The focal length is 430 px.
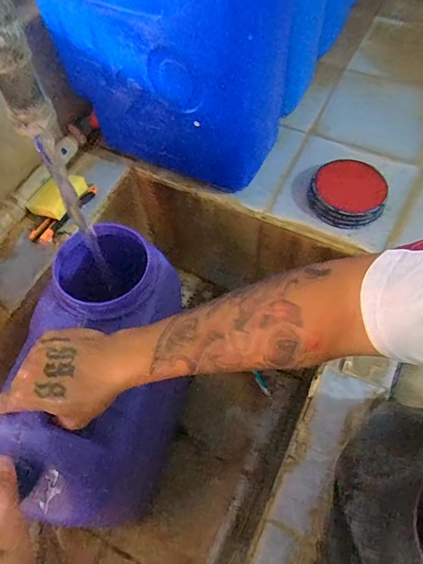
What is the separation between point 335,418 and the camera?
533 mm

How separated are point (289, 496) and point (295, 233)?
0.379m

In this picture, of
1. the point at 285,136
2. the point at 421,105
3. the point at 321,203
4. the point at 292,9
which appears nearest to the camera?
the point at 292,9

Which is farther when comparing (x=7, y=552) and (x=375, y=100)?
(x=375, y=100)

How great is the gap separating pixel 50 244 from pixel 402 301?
540 mm

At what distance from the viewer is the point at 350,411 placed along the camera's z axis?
21.01 inches

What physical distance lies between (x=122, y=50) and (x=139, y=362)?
400 millimetres

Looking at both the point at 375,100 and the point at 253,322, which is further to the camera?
the point at 375,100

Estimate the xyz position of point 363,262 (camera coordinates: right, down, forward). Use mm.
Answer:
(129, -17, 367)

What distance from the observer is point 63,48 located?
1.995ft

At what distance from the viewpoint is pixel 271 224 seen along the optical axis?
700 mm

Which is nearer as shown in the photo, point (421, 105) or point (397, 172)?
point (397, 172)

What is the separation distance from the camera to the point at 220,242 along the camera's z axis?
825mm

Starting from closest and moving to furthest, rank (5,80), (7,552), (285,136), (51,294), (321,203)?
(5,80) → (7,552) → (51,294) → (321,203) → (285,136)

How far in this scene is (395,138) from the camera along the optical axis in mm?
940

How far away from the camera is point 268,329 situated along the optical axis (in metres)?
0.375

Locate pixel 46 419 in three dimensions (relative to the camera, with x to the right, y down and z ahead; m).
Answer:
(-0.158, 0.132, 0.414)

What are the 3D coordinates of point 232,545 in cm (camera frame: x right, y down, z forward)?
(3.6, 44.1, 72.2)

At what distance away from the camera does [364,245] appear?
65.6 cm

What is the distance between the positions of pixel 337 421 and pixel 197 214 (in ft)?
1.390

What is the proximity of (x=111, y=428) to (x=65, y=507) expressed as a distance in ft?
1.204

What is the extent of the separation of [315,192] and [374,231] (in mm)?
110

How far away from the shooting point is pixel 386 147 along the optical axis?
0.962m
